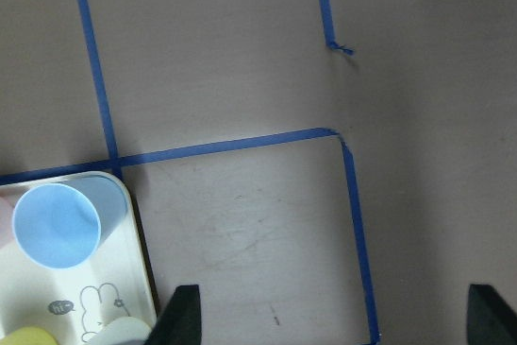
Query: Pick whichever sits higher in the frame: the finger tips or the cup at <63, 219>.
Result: the cup at <63, 219>
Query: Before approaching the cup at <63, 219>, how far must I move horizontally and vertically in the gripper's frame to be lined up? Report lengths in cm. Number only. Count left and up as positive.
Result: [25.3, -5.6]
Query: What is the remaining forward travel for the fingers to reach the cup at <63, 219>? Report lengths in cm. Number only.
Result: 26.7
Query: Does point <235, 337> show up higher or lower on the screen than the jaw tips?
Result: lower
